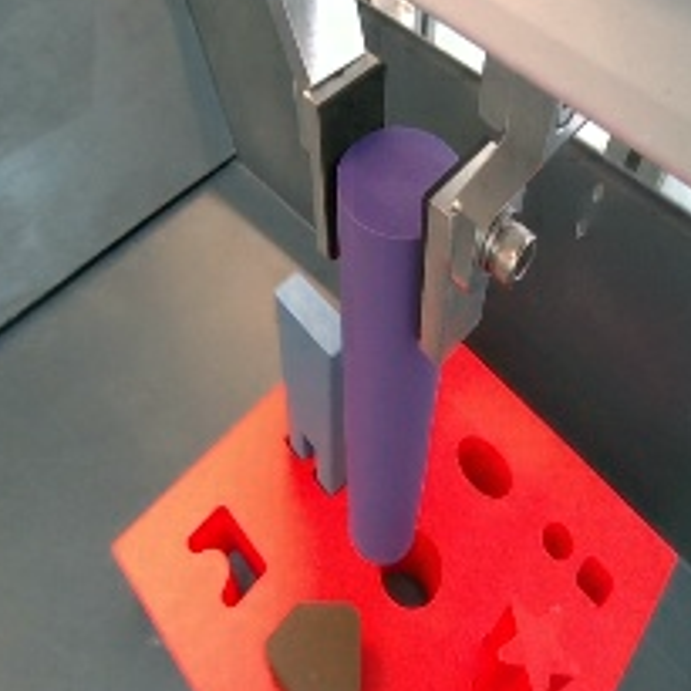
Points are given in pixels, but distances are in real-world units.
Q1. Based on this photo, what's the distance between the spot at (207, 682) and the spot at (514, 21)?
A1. ~26.1 cm.

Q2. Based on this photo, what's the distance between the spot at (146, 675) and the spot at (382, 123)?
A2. ~27.7 cm.

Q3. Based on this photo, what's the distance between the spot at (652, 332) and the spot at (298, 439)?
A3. ~22.2 cm.

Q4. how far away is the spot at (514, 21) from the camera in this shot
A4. ~7.2 cm.

